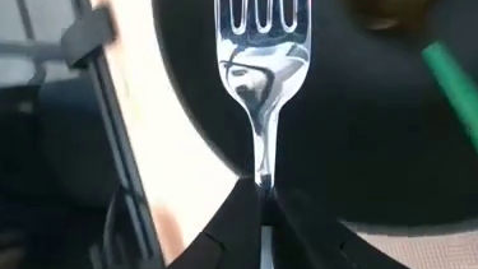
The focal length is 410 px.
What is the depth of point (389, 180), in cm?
12.5
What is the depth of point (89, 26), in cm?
29.9
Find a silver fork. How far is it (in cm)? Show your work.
Pixel: (263, 47)
Edge pixels: (217, 47), (310, 47)
Apparent size = 310 − 217 = 93 px
Actual size ≈ 2.5 cm
Distance from the camera = focal length × actual size / apparent size = 410 × 2.5 / 93 = 11.0 cm
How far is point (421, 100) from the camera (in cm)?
15.2
